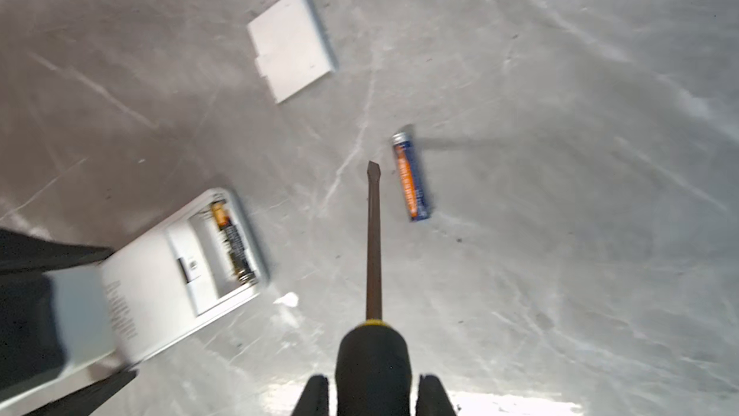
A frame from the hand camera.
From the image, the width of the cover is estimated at 4.5 centimeters.
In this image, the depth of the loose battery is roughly 19.9 centimeters.
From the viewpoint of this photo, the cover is 22.5 centimeters away.
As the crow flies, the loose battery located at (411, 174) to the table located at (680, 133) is 12.1 centimeters.
